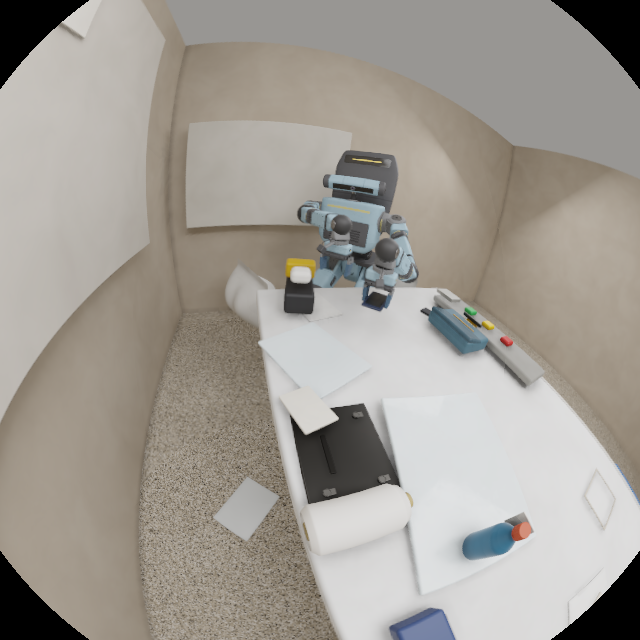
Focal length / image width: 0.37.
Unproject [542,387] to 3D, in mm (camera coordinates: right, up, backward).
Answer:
(959, -291, -675)

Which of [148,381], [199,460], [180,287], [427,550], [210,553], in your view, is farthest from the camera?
[180,287]

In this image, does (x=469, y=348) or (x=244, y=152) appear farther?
(x=244, y=152)

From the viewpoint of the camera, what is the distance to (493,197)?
2.42 meters

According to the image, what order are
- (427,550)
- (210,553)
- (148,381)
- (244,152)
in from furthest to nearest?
(244,152) > (148,381) > (210,553) > (427,550)

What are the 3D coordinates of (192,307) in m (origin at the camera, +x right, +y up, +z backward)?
(-1.308, 0.128, -2.198)

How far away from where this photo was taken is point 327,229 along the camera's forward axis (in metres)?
0.84

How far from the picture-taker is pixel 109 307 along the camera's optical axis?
83.8cm

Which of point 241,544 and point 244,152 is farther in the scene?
point 244,152

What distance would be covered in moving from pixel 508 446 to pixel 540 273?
308.7 centimetres

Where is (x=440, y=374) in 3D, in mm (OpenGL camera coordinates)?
(413, -187, -729)

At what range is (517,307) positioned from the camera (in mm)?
2584

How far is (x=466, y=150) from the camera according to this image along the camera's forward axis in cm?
197.3

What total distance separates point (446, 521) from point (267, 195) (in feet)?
6.95

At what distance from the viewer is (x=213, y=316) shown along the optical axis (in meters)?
2.22

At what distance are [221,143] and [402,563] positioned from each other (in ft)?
7.61

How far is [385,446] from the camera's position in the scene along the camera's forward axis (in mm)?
495

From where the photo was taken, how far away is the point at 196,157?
1.37m

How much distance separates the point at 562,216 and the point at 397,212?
7.588 feet

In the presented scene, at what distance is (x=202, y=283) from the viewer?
2.10 m

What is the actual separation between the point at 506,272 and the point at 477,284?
22.67 inches

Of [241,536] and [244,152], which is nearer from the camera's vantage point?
[241,536]

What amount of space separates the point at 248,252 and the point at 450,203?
2390 mm
